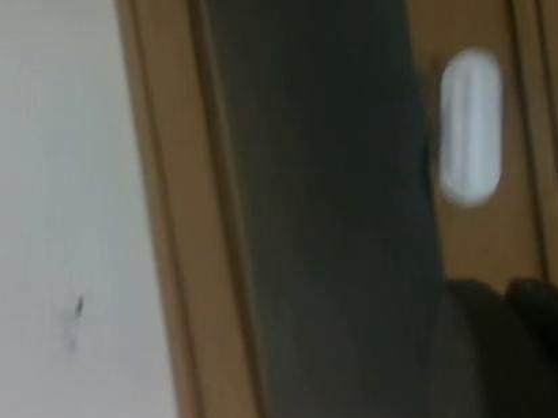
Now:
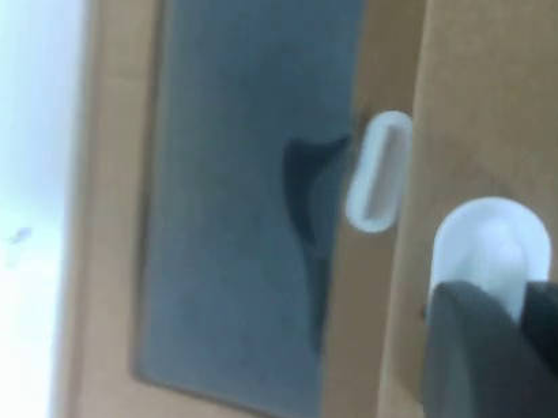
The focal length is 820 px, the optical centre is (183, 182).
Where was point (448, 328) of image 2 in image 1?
on the gripper
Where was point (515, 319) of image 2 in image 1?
on the gripper
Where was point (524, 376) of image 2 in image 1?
on the gripper
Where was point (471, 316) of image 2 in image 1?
on the gripper
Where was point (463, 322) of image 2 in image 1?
on the gripper
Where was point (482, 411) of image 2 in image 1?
on the gripper
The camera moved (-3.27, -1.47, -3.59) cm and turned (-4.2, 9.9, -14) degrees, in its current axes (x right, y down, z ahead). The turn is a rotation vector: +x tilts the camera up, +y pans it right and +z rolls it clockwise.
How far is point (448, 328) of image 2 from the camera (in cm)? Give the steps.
In image 1: it moves with the camera, so can't triangulate
Depth ≈ 10.9 cm
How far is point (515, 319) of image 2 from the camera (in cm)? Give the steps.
In image 1: it moves with the camera, so can't triangulate
Depth ≈ 10.1 cm
